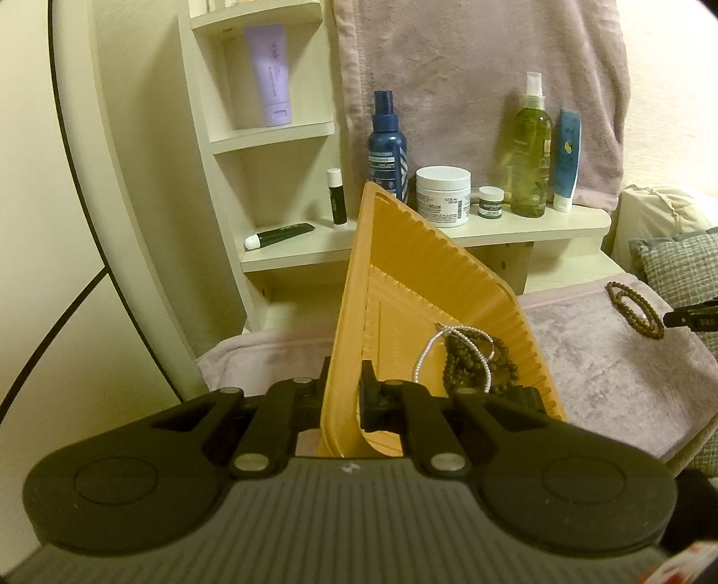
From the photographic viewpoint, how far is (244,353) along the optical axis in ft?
1.178

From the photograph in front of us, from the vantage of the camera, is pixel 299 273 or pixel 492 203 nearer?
pixel 492 203

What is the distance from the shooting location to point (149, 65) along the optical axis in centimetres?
29.4

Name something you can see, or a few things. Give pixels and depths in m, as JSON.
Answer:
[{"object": "orange tray", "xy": [404, 288], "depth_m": 0.339}]

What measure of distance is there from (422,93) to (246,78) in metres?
0.202

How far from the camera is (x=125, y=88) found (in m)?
0.302

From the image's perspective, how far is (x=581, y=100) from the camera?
0.320 meters

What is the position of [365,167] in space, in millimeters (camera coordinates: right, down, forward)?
(17, -136, 368)

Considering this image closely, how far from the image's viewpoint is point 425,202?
1.171 ft

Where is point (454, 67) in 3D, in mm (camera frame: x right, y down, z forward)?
(118, -248, 309)

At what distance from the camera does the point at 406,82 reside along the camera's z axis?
320mm

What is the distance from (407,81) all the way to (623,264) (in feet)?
1.609

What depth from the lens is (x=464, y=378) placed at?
0.272 m

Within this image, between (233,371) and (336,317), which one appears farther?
(336,317)

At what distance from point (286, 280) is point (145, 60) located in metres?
0.363

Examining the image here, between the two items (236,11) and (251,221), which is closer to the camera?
(236,11)

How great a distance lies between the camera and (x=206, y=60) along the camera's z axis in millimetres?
248

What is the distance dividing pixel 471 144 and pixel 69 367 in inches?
21.84
